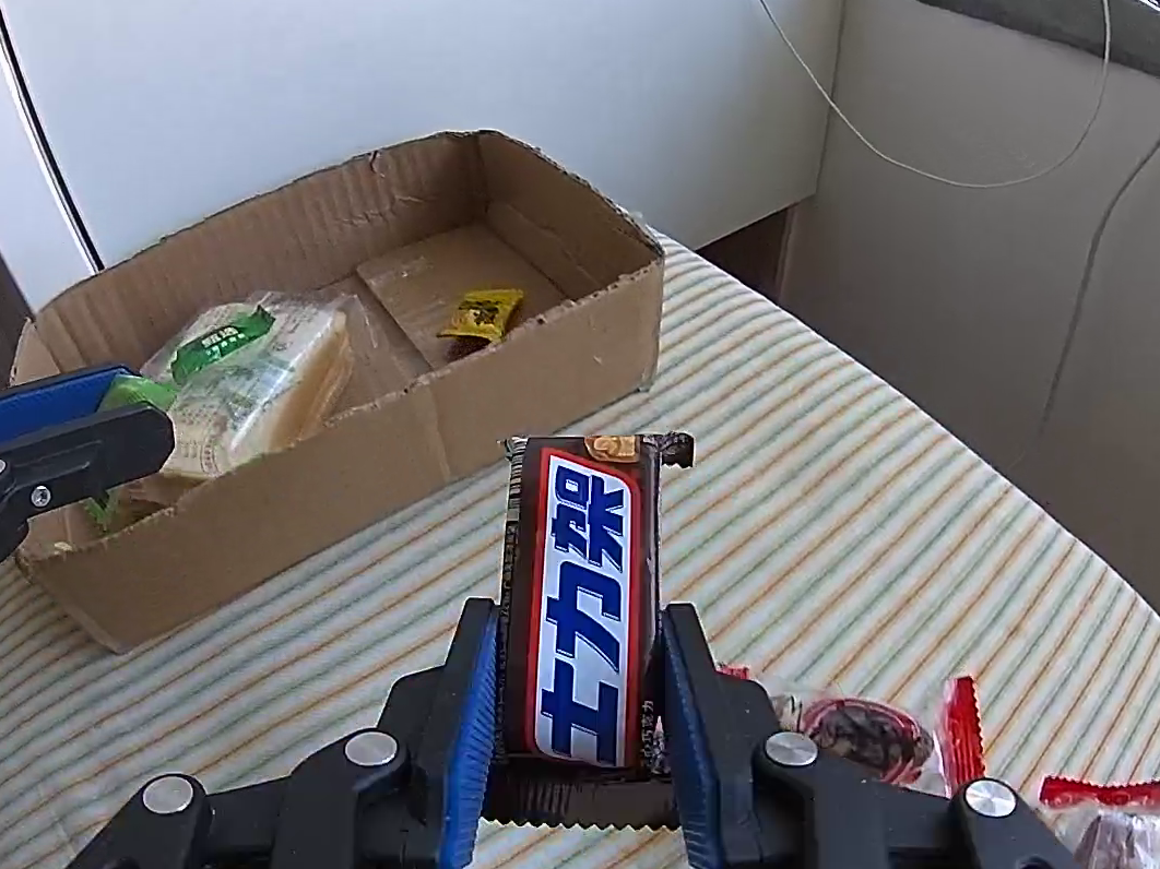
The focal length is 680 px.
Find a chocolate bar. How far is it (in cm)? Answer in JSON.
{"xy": [580, 670], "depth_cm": 10.6}
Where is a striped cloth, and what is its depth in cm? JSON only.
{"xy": [841, 547], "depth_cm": 22.5}
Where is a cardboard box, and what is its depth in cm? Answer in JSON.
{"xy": [411, 223], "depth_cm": 34.3}
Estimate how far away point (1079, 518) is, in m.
0.510
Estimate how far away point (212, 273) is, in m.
0.294
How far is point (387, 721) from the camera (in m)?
0.089
